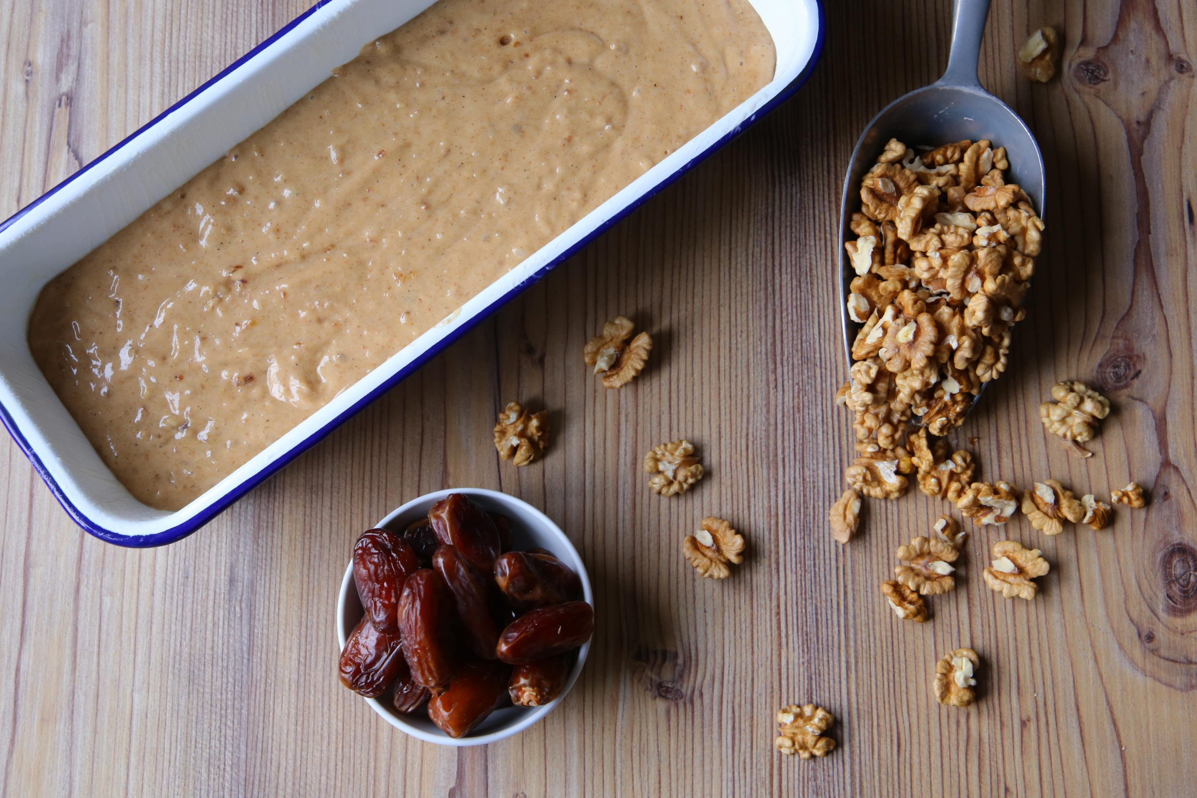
Need depth of the walnut half located at x=618, y=352 from the camera. Use cm. Digits only.
49.3

how far away is the pile of dates in bowl located at x=465, y=617 from the camera in this shot
Use cm. Digits only.
43.4

how far the pile of dates in bowl located at x=465, y=617 from the white ceramic bowl located at x=521, y=538
Use cm. Digits only.
5.2

Let me know the depth of the dried date located at x=468, y=600. Use cm. Digits only.
43.3

What is the depth value of the white ceramic bowl located at x=521, y=538? Use cm. Digits only.
47.7

Tell me how far into the scene the spot at x=257, y=400 sits, measured from the camera. Use cm. Digits only.
44.6

Check: the spot at x=980, y=315 nearer than 20 cm to camera?
no

From where this photo was taken, how far away is the spot at x=64, y=289? Use cm. Digits only.
45.4

